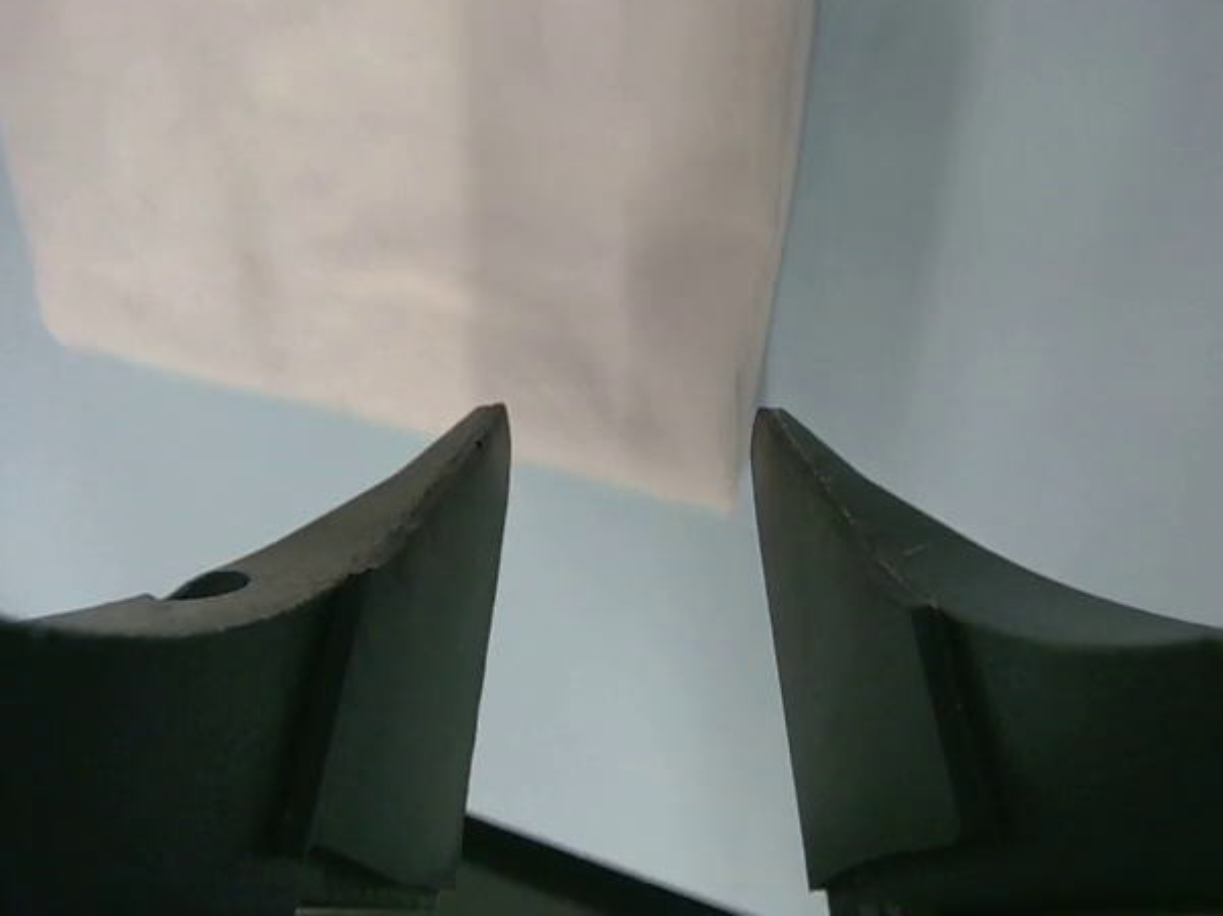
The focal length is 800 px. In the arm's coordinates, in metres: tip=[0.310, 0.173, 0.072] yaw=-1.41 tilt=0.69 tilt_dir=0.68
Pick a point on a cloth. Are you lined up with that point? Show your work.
Cloth: at (395, 182)
Going straight down, the gripper lands at: (711, 435)
Error right in the picture ≈ -0.084 m
Error up in the picture ≈ 0.061 m
Picture right, in the arm's axes = (cos(yaw), sin(yaw)) = (cos(-1.41), sin(-1.41)) = (0.160, -0.987)
Picture up, in the arm's axes = (-sin(yaw), cos(yaw)) = (0.987, 0.160)
Move = error right · picture right + error up · picture up = -0.084 · (0.160, -0.987) + 0.061 · (0.987, 0.160) = (0.047, 0.093) m
Target = tip + move = (0.310, 0.173) + (0.047, 0.093) = (0.357, 0.266) m
Length of the move = √(0.047² + 0.093²) = 0.104 m
Lined up (within 0.02 m)? 0.104 ≥ 0.02, so no
